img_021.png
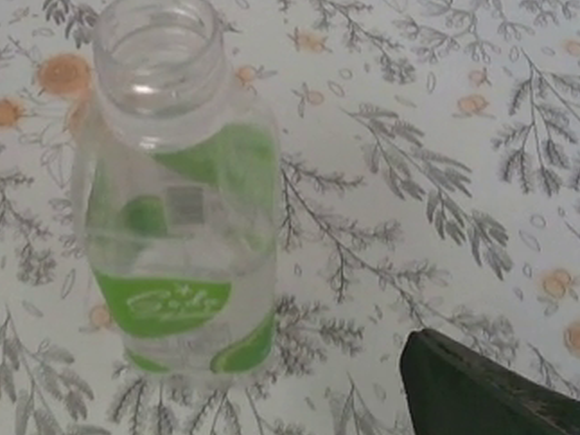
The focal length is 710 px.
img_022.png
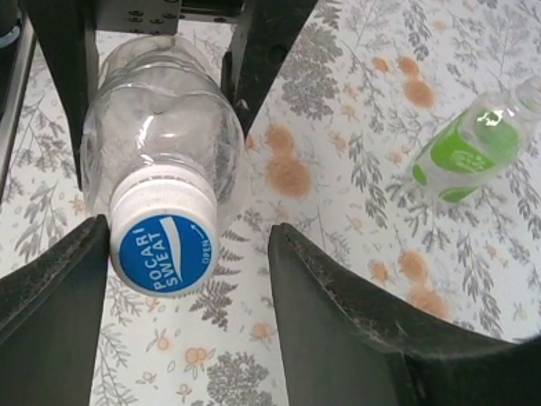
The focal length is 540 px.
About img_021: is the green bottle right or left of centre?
left

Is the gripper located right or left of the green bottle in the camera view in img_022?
left

